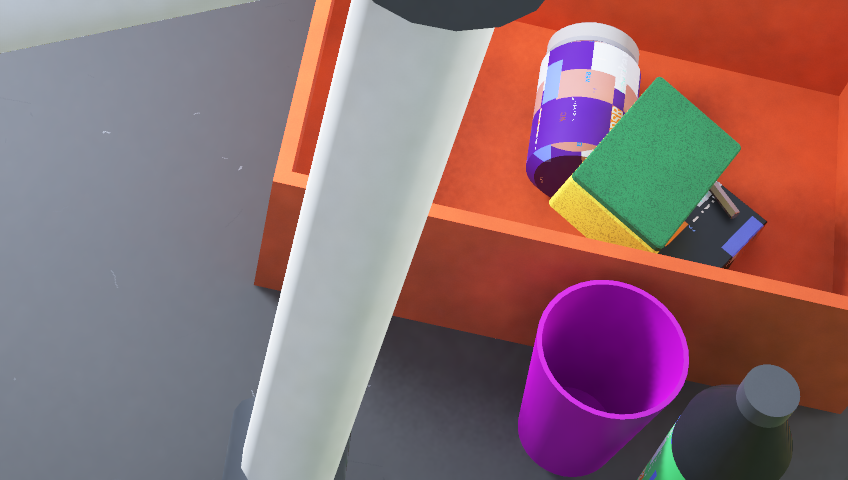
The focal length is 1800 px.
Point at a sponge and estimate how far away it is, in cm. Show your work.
Position in the image: (646, 172)
Edge pixels: (603, 139), (689, 214)
Apparent span = √((689 - 603)² + (214 - 139)²) = 114 px
True span ≈ 6.8 cm
Distance = focal length × true span / apparent span = 1800 × 6.8 / 114 = 107.4 cm
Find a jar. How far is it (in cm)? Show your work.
Position in the image: (579, 99)
Edge pixels: (535, 104), (621, 117)
Apparent span = √((621 - 535)² + (117 - 104)²) = 87 px
True span ≈ 5.7 cm
Distance = focal length × true span / apparent span = 1800 × 5.7 / 87 = 117.9 cm
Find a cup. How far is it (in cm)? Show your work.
Position in the image: (603, 370)
Edge pixels: (539, 323), (643, 427)
Apparent span = √((643 - 539)² + (427 - 323)²) = 147 px
True span ≈ 8.2 cm
Distance = focal length × true span / apparent span = 1800 × 8.2 / 147 = 100.4 cm
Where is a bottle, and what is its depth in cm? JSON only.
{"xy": [732, 432], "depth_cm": 93.9}
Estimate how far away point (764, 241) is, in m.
1.197
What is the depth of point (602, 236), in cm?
108.2
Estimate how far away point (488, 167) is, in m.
1.189
